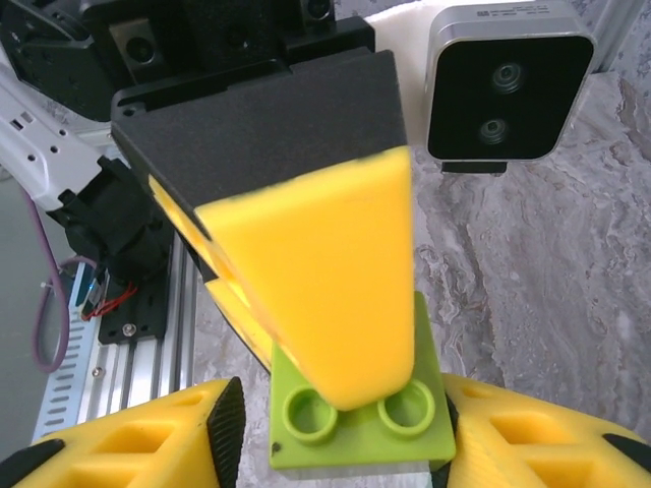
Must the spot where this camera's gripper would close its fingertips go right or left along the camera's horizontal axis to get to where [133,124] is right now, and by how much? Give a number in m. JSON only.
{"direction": "left", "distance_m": 0.038}

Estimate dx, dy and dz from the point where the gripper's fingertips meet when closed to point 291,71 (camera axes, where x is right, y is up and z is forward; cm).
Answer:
(-1.0, 7.7, 0.3)

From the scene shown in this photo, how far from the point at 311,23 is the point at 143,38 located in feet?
0.134

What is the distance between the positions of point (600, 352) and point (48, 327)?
593 mm

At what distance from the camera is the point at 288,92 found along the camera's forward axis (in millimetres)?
77

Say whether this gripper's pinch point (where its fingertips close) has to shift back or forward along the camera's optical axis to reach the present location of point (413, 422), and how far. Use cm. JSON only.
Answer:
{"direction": "back", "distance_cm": 2.3}

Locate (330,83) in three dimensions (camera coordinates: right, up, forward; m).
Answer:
(0.001, 0.032, 0.078)

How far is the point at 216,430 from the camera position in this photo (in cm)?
7.4

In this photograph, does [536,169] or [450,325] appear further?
[536,169]

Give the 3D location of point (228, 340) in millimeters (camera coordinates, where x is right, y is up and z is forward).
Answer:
(-105, -103, 425)

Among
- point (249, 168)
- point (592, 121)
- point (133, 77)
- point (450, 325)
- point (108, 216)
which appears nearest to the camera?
point (249, 168)

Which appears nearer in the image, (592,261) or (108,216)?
(108,216)

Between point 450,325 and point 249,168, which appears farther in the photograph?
point 450,325

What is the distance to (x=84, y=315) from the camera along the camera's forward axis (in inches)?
16.62

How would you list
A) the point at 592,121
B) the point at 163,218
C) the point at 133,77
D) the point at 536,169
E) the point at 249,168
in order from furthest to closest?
the point at 592,121 > the point at 536,169 > the point at 163,218 > the point at 133,77 > the point at 249,168

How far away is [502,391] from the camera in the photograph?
0.259ft

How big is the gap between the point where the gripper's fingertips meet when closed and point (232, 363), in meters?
0.343

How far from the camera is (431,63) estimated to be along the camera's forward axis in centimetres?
11.4

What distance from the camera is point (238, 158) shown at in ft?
0.217

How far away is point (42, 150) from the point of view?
1.081 feet

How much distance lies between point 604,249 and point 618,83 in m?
0.368

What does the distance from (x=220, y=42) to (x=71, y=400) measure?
433mm

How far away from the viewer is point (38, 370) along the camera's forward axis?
416 millimetres

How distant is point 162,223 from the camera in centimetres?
50.6

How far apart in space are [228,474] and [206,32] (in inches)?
3.86

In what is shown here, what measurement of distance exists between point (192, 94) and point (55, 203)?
0.322m

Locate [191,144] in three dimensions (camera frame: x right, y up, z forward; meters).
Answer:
(-0.024, 0.017, 0.069)
